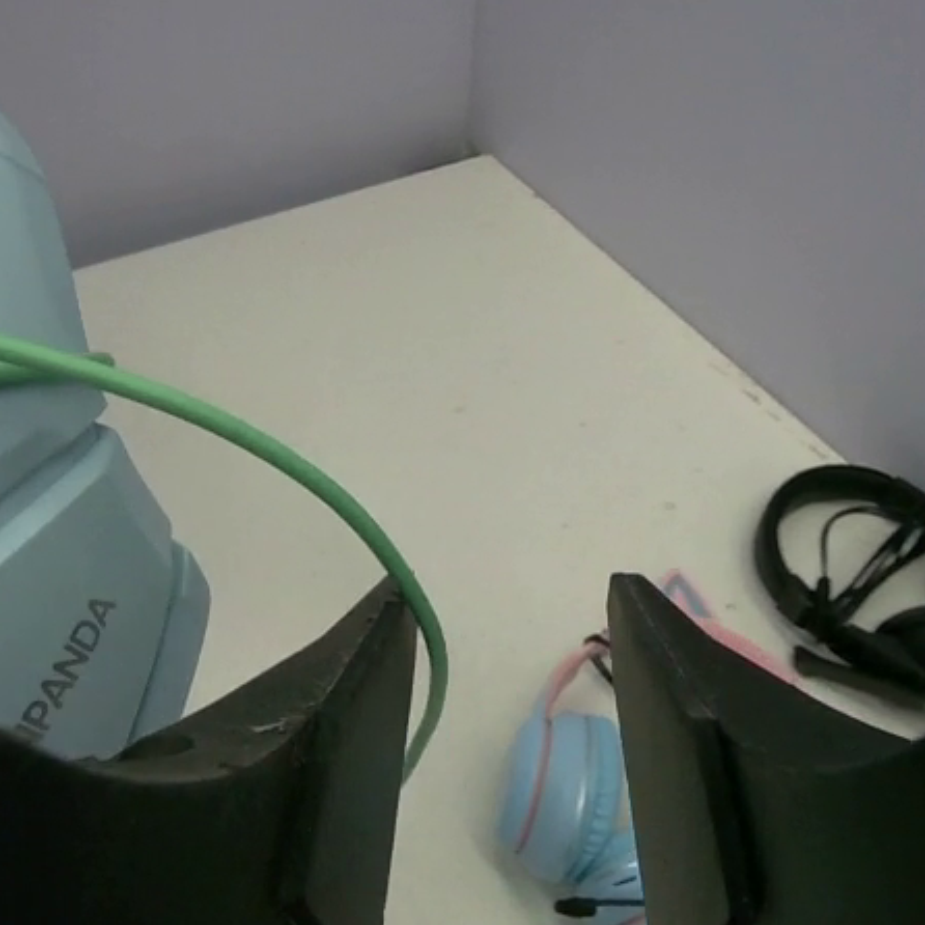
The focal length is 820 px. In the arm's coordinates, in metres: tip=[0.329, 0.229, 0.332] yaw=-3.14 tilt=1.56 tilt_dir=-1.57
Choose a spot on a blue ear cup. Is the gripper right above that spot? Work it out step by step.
Blue ear cup: pixel (565, 774)
Going straight down, the gripper lands: below the picture
Gap right in the picture ≈ 0.058 m
Gap up in the picture ≈ 0.064 m
Picture right, in the arm's axes = (cos(yaw), sin(yaw)) = (cos(-3.14), sin(-3.14)) = (-1.000, -0.002)
Picture up, in the arm's axes = (-sin(yaw), cos(yaw)) = (0.002, -1.000)
Move = gap right × picture right + gap up × picture up = 0.058 × (-1.000, -0.002) + 0.064 × (0.002, -1.000) = (-0.058, -0.064) m
Goal = tip + move = (0.329, 0.229) + (-0.058, -0.064) = (0.271, 0.165) m
Distance to move = √((-0.058)² + (-0.064)²) = 0.086 m
Lined up (within 0.02 m)? 0.086 ≥ 0.02, so no
